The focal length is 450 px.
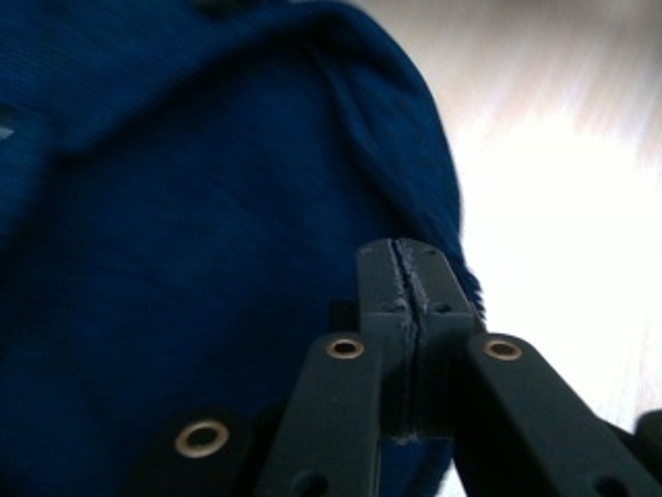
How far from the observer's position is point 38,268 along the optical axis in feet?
0.38

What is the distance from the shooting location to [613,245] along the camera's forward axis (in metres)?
0.16

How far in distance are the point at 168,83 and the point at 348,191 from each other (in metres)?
0.06

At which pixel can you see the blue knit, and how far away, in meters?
(174, 239), 0.128 meters

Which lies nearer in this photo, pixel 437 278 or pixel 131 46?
pixel 437 278

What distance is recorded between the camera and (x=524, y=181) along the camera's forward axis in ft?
0.55

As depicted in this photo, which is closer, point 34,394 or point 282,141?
point 34,394

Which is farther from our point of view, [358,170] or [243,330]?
[358,170]

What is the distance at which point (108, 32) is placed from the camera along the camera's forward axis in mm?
149

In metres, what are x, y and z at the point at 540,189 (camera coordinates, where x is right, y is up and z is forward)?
(0.080, 0.022, 0.166)

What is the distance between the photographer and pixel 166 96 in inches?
5.44

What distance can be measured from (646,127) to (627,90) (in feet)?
0.06

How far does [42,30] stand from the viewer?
5.78 inches

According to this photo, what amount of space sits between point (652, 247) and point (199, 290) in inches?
6.45

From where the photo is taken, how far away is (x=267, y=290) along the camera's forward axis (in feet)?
0.41

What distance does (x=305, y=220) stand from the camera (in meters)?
0.14

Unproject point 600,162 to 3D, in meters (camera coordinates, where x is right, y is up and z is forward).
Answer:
(0.108, 0.034, 0.173)

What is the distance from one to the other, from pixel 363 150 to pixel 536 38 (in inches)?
4.25
